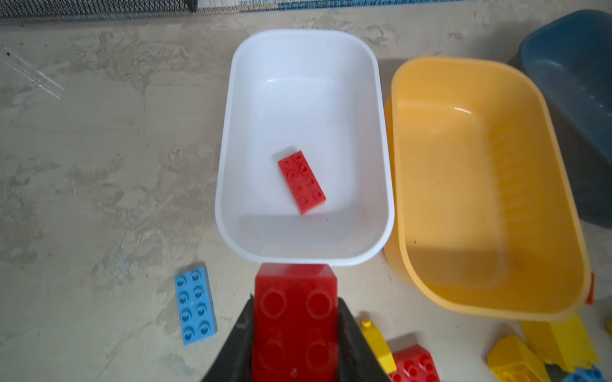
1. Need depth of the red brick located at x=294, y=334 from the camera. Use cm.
Approx. 7.8 cm.
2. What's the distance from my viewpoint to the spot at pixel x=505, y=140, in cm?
Approx. 27.0 cm.
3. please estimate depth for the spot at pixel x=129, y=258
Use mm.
Approx. 233 mm.
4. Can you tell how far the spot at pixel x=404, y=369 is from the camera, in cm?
Approx. 21.2 cm.
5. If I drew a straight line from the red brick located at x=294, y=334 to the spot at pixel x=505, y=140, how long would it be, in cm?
Approx. 32.6 cm.
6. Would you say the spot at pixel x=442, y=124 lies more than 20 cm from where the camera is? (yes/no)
Yes.
